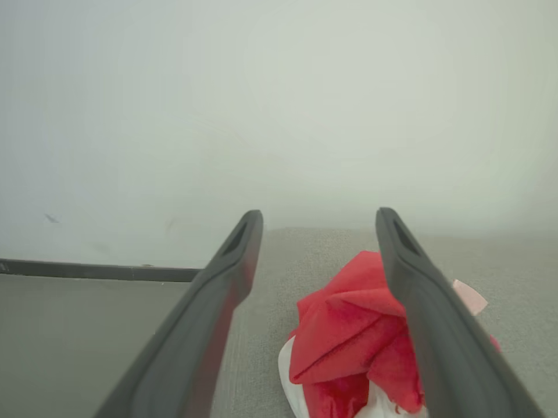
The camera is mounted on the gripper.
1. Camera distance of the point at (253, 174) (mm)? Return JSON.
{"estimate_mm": 668}
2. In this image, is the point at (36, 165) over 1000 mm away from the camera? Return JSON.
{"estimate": false}
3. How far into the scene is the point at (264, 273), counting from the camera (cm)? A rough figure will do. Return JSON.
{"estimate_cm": 39}
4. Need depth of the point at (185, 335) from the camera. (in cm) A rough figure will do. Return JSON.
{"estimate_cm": 7}
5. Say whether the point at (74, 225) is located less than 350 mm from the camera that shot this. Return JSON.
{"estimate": false}
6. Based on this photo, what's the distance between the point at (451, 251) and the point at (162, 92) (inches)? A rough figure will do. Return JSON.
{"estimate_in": 23}
